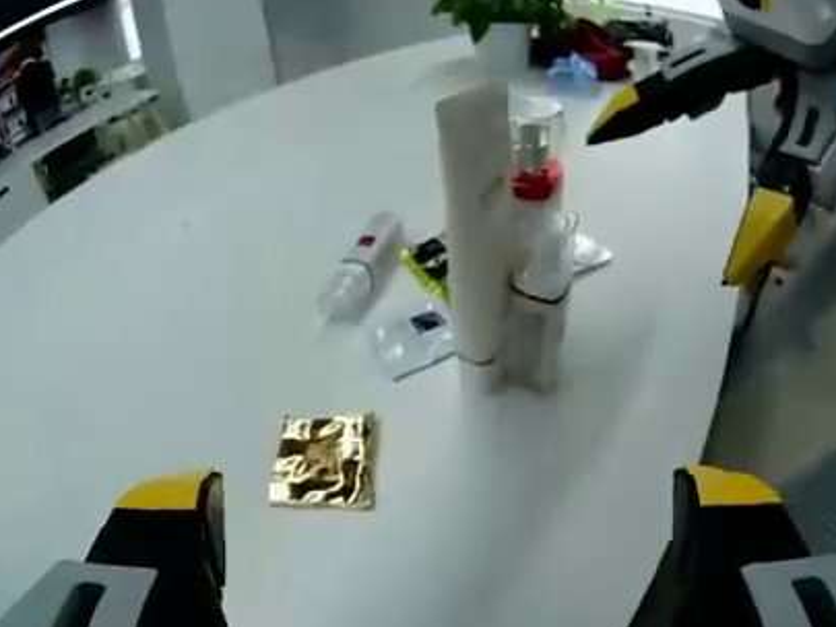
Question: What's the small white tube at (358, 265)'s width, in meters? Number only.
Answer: 0.045

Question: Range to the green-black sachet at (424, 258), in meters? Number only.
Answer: 0.392

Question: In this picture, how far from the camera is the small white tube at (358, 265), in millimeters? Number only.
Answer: 350

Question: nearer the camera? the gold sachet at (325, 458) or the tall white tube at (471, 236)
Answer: tall white tube

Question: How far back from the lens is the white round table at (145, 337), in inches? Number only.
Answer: 13.5

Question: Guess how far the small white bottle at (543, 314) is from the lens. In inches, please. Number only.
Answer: 9.0

